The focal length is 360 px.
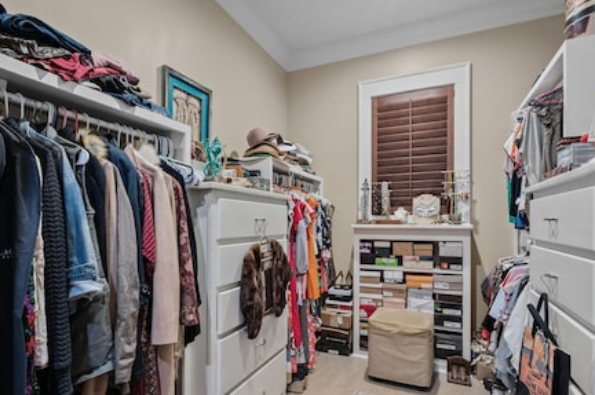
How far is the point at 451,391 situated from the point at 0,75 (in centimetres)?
301

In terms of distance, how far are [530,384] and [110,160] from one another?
1.70 meters

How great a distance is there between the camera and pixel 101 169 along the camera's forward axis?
3.42ft

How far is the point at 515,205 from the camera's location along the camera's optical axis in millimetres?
2438

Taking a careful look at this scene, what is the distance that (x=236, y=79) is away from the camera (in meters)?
2.90

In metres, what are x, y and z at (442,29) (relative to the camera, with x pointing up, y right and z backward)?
(1.42, 1.21, -3.33)

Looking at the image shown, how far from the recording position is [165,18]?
2121 millimetres

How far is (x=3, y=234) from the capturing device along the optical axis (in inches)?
28.0

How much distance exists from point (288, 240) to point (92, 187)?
1.58 m

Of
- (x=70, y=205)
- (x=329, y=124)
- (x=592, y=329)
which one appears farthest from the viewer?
(x=329, y=124)

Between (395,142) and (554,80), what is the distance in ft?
5.29

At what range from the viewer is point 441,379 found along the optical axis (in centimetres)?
275

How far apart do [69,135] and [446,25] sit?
10.6 ft

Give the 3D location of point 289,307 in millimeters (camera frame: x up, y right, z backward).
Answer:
(-776, -67, -2441)

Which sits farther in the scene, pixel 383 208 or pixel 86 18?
pixel 383 208

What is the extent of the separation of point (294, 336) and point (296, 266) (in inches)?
19.2

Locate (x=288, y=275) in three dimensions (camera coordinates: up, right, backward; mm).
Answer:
(-489, -68, -2161)

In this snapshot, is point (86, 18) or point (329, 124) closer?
point (86, 18)

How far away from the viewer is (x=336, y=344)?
10.3ft

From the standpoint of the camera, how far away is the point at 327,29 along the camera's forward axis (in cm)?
338

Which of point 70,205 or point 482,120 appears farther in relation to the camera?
point 482,120

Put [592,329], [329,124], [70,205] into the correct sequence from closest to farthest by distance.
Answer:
1. [70,205]
2. [592,329]
3. [329,124]

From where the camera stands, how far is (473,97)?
3266mm
